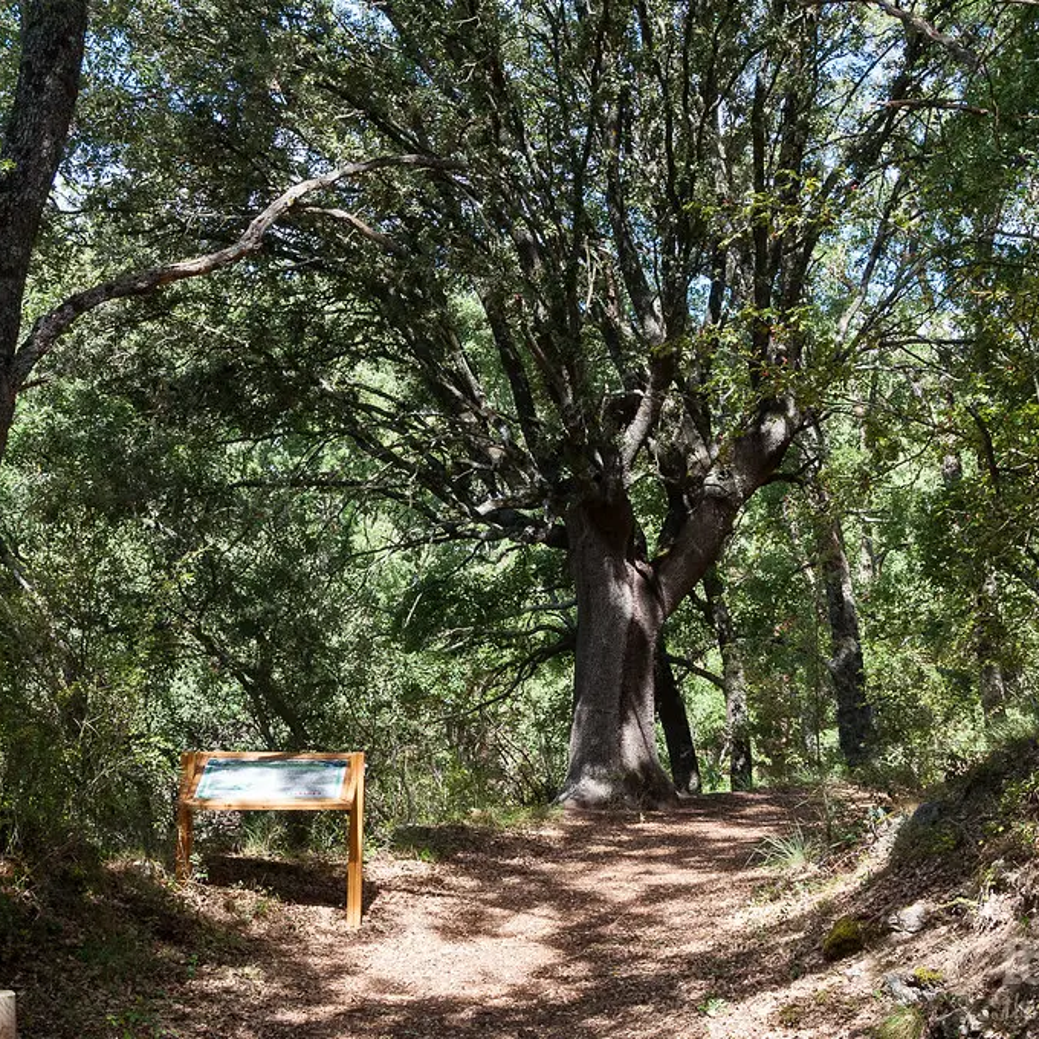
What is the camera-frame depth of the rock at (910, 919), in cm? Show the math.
Edges: (888, 927), (934, 905)
Actual span across the view ≈ 26.5 cm
Span in the image = √((934 − 888)² + (927 − 905)²) = 51 px
Focal length ≈ 1140 px
Depth = focal length × actual span / span in the image = 1140 × 26.5 / 51 = 592.4 cm
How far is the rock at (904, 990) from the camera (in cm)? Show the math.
Edges: (884, 976), (925, 999)
Actual span across the view ≈ 22.1 cm
Span in the image = √((925 − 884)² + (999 − 976)²) = 47 px
Depth = focal length × actual span / span in the image = 1140 × 22.1 / 47 = 536.0 cm
